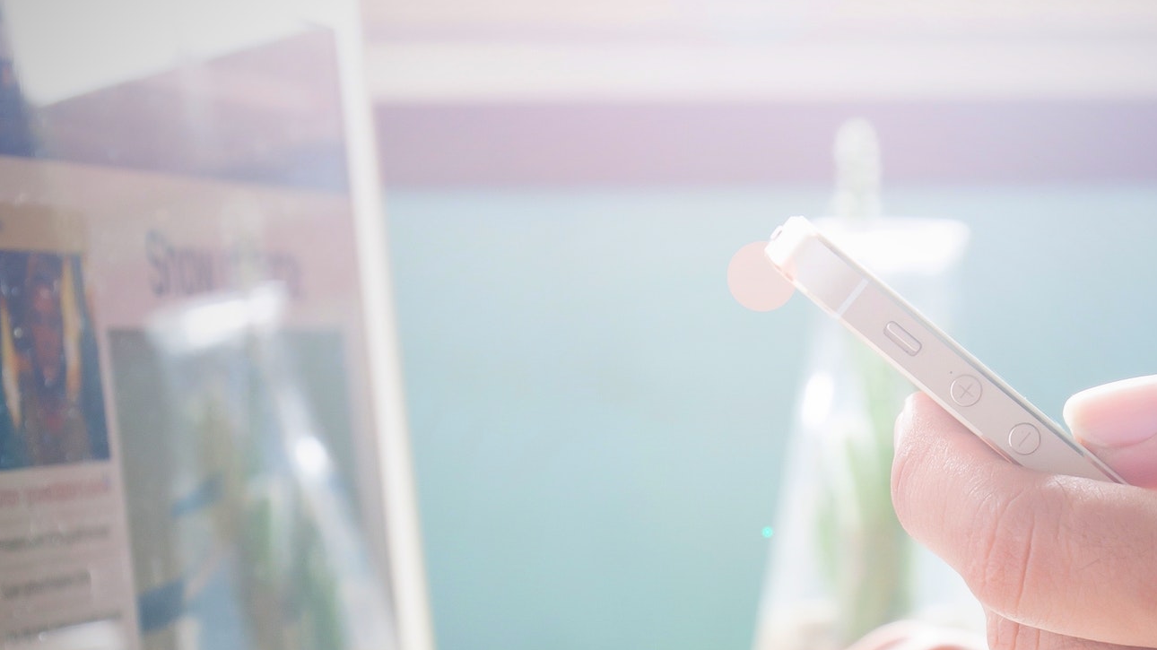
- Let me know the depth of the white smartphone. (in centimeters)
- 33.9 cm
- Between the surface at (40,117) and the surface at (286,182), which is further from where the shot was taken?
- The surface at (286,182)
- Which object, the surface at (1141,449) or the surface at (23,379), has more distance to the camera?
- The surface at (23,379)
- Estimate the real-world distance between the white smartphone located at (927,355) and the surface at (1141,449). (in centimeters)
- 3.5 cm
